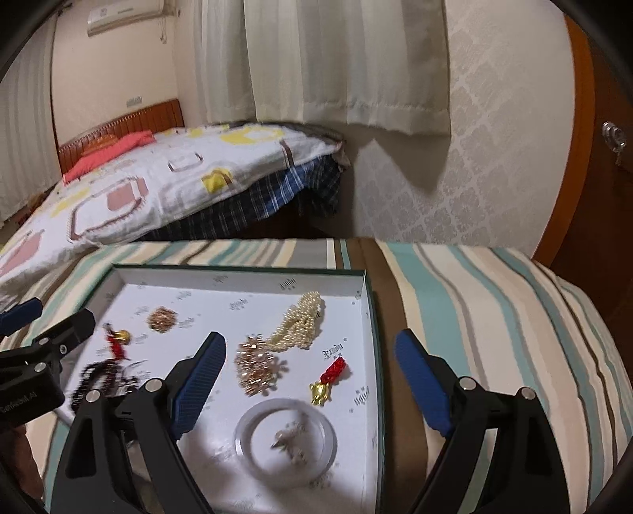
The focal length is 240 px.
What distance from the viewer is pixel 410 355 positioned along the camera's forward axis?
0.098m

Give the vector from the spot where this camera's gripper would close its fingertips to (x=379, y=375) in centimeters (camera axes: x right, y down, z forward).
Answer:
(4.8, 3.5, 2.2)

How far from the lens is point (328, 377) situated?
17.3 cm

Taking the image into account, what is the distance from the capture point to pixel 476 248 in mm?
346

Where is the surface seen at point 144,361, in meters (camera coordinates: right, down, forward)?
(-0.161, 0.089, 0.186)

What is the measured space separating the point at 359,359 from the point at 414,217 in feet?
2.183

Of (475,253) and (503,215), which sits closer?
(475,253)

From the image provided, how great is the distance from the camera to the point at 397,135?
617 mm

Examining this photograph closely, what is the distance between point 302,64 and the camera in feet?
1.828

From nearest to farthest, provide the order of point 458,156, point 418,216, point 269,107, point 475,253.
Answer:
point 475,253 → point 458,156 → point 418,216 → point 269,107

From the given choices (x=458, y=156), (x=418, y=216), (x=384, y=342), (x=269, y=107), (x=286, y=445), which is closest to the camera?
(x=286, y=445)

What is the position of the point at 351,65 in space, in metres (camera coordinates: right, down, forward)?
(0.127, -0.622, 0.526)

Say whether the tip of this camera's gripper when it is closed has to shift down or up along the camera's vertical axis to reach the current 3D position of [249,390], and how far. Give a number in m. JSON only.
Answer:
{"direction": "down", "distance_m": 0.058}

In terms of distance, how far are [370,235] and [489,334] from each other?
0.761 meters

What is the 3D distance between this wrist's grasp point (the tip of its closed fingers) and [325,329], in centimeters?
9.0

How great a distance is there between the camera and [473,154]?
1.556 ft

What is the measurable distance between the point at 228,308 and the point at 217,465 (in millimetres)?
155

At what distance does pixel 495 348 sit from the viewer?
180 millimetres

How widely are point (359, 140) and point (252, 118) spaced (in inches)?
24.65

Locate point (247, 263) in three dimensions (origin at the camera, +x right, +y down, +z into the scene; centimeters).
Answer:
(-7.7, -0.9, 29.6)

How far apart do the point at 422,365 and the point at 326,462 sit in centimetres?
10.3

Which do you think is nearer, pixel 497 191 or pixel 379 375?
pixel 379 375

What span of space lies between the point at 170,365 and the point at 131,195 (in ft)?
1.878

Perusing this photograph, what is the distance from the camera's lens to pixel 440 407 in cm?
6.7

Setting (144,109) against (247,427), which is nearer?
(247,427)

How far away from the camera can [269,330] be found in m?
0.218

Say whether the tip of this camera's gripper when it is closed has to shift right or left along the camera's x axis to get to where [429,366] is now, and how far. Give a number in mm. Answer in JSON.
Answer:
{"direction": "right", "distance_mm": 46}
